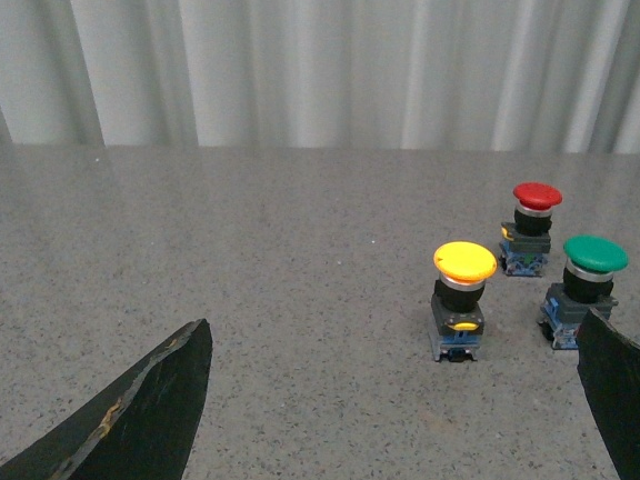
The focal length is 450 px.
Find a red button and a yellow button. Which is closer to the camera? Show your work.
Red button: at (536, 196), depth ~ 35.6 cm
Yellow button: at (466, 262), depth ~ 27.3 cm
Comparison: 27.3 < 35.6
Closer: yellow button
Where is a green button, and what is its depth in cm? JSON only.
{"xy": [592, 252], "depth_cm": 28.6}
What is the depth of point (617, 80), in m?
0.649
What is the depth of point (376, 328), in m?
0.327
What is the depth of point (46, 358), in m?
0.299
